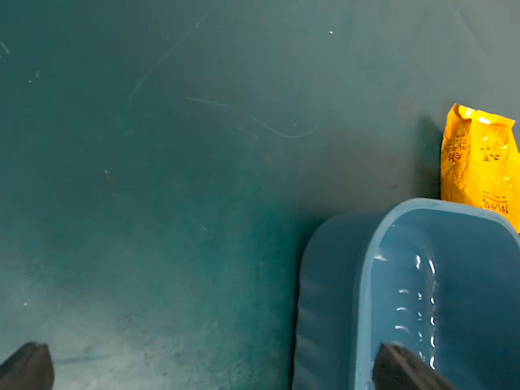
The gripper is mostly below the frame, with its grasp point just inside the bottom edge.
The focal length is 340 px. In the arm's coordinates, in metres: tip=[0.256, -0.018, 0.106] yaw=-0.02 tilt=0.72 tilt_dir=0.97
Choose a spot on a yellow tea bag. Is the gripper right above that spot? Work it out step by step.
Yellow tea bag: pixel (481, 176)
Spot straight below the gripper: (136, 295)
Gap right in the image ~ 0.261 m
Gap up in the image ~ 0.067 m
Image right, in the arm's axes = (cos(yaw), sin(yaw)) = (cos(-0.02), sin(-0.02)) = (1.000, -0.020)
Image up, in the arm's axes = (-sin(yaw), cos(yaw)) = (0.020, 1.000)
Move = gap right * image right + gap up * image up = 0.261 * (1.000, -0.020) + 0.067 * (0.020, 1.000) = (0.262, 0.062) m
Target = tip + move = (0.256, -0.018) + (0.262, 0.062) = (0.518, 0.044) m
Distance to move = sqrt(0.262**2 + 0.062**2) = 0.269 m
Lined up (within 0.02 m)? 0.269 >= 0.02, so no
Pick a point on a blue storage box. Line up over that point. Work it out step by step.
Blue storage box: pixel (417, 276)
Spot straight below the gripper: (136, 295)
Gap right in the image ~ 0.217 m
Gap up in the image ~ -0.005 m, after correcting for the viewing angle (in raw pixels, the point is above the landing spot)
Image right, in the arm's axes = (cos(yaw), sin(yaw)) = (cos(-0.02), sin(-0.02)) = (1.000, -0.020)
Image up, in the arm's axes = (-sin(yaw), cos(yaw)) = (0.020, 1.000)
Move = gap right * image right + gap up * image up = 0.217 * (1.000, -0.020) + (-0.005) * (0.020, 1.000) = (0.217, -0.009) m
Target = tip + move = (0.256, -0.018) + (0.217, -0.009) = (0.473, -0.027) m
Distance to move = sqrt(0.217**2 + (-0.009)**2) = 0.217 m
Already lined up (within 0.02 m)? 0.217 >= 0.02, so no
